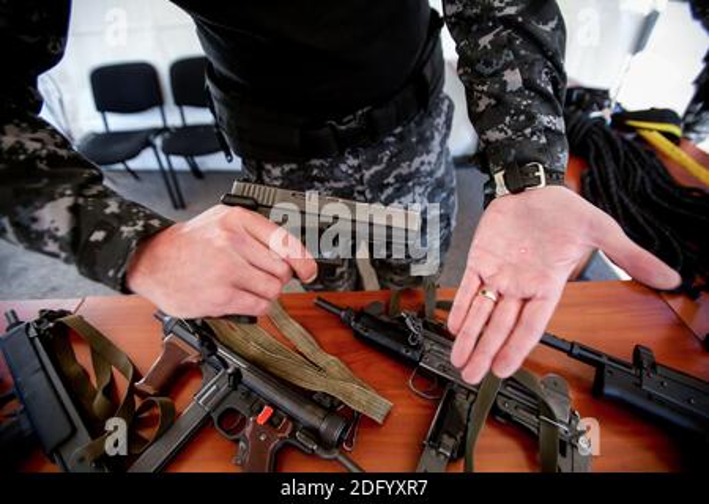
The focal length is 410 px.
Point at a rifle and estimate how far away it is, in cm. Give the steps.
Position in the image: (460, 392)
Edge pixels: (315, 301), (590, 462)
Apparent span = √((590 - 315)² + (462 - 301)²) = 319 px
Physical span ≈ 39.7 cm
Depth = focal length × physical span / apparent span = 410 × 39.7 / 319 = 51.0 cm
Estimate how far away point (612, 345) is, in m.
0.57
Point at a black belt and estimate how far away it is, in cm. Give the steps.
Position in the image: (333, 133)
Edge pixels: (226, 142), (440, 88)
Apparent span = √((440 - 226)² + (142 - 88)²) = 221 px
Physical span ≈ 33.6 cm
Depth = focal length × physical span / apparent span = 410 × 33.6 / 221 = 62.3 cm
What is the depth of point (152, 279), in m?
0.42
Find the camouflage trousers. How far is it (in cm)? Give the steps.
Position in the image: (380, 183)
Edge pixels: (244, 178), (449, 155)
Apparent span = √((449 - 244)² + (178 - 155)²) = 206 px
Physical span ≈ 35.1 cm
Depth = focal length × physical span / apparent span = 410 × 35.1 / 206 = 69.9 cm
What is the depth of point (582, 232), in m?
0.47
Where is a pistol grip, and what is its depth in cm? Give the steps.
Position in the image: (167, 366)
Edge pixels: (141, 394), (186, 344)
Apparent span = √((186 - 141)² + (394 - 344)²) = 67 px
Physical span ≈ 9.3 cm
Depth = focal length × physical span / apparent span = 410 × 9.3 / 67 = 56.9 cm
